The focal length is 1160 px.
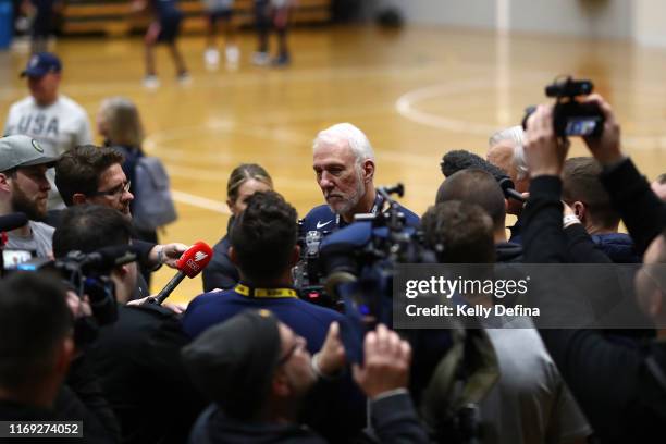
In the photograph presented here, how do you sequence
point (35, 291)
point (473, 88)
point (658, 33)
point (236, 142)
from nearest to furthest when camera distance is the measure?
point (35, 291) → point (236, 142) → point (473, 88) → point (658, 33)

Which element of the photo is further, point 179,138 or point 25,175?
point 179,138

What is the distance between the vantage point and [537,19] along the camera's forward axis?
28.1 meters

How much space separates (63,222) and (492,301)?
64.9 inches

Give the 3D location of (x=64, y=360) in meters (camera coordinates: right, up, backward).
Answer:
(-0.77, -0.40, -3.36)

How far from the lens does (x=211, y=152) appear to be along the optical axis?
15969 millimetres

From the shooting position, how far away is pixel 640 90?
781 inches

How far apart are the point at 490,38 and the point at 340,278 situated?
82.5 ft

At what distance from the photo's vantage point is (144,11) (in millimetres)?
29422

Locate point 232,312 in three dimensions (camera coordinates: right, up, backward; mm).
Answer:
(-368, -332, -4250)

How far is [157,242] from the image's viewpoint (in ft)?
30.6

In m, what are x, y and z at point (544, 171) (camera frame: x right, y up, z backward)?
(0.68, 0.16, -3.73)

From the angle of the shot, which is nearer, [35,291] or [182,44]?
[35,291]

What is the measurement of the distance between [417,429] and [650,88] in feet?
58.4

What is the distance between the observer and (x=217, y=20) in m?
25.5

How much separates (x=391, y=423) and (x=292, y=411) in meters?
0.34

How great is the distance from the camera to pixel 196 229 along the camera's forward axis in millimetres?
11891

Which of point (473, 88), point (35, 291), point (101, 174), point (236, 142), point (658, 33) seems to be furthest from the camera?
point (658, 33)

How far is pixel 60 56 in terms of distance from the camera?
26.2m

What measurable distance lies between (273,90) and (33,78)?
37.1 feet

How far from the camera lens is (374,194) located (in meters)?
6.36

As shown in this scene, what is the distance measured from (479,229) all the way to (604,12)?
23747 millimetres

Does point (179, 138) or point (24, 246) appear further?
point (179, 138)
